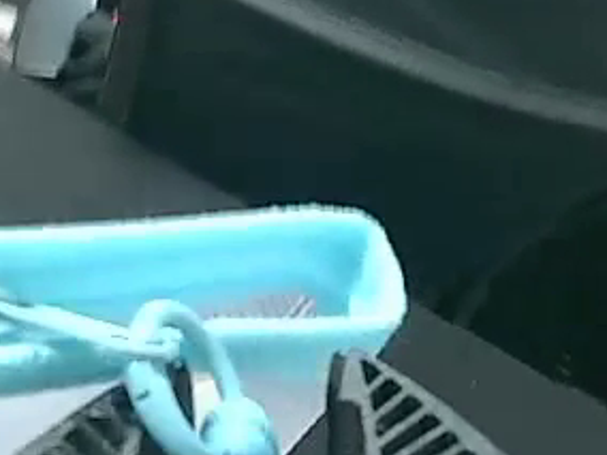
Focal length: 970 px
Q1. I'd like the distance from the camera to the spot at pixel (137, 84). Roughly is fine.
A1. Maybe 68 centimetres.

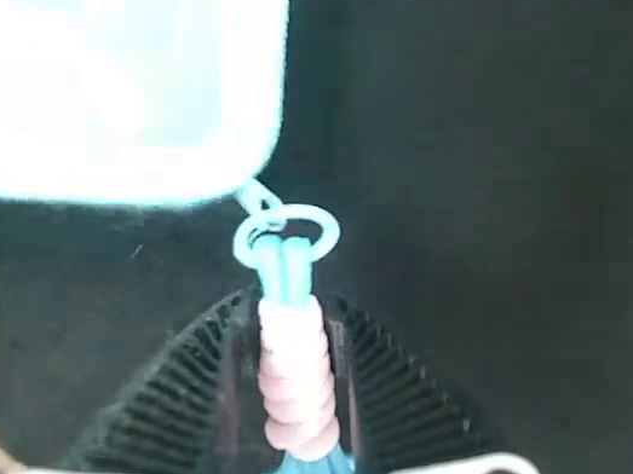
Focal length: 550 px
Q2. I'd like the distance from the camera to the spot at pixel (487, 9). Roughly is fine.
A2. Maybe 18 centimetres.

